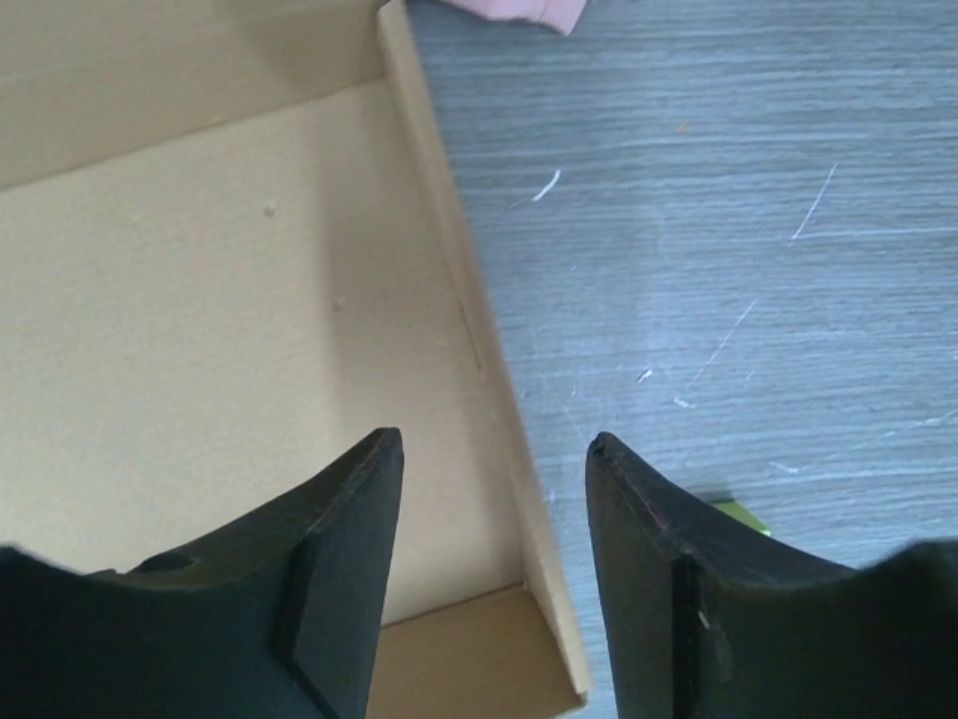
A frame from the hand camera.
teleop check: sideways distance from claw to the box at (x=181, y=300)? Seen from the wrist camera, the box is offset from the fingertips by 0.098 metres to the left.
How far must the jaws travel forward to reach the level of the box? For the fingertips to be even with the box, the arm must advance 0.065 metres.
